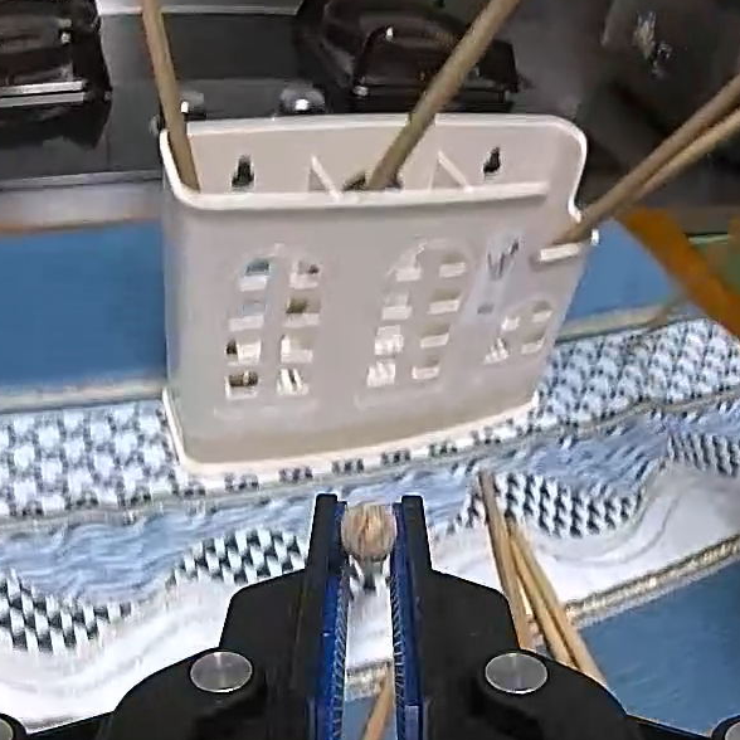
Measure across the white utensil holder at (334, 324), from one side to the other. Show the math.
Physical span ≈ 15.5 cm
Opposite edges: (375, 117), (383, 448)
Apparent span = √((383 − 375)² + (448 − 117)²) = 331 px
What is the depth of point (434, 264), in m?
0.307
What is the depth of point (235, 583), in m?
0.304
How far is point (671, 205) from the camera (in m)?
0.724
